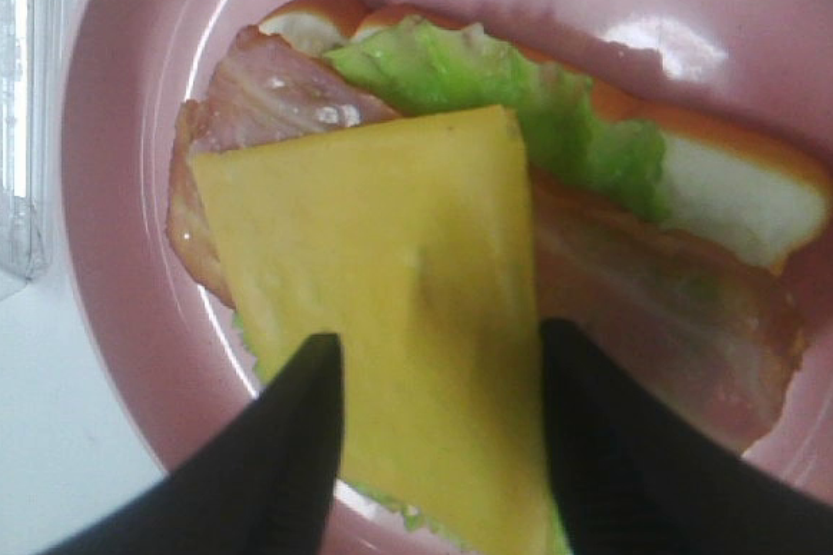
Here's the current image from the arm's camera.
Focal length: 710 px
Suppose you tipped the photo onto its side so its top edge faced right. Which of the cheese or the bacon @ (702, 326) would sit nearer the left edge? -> the bacon
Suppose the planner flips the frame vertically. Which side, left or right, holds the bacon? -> right
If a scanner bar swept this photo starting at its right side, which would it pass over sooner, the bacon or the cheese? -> the bacon
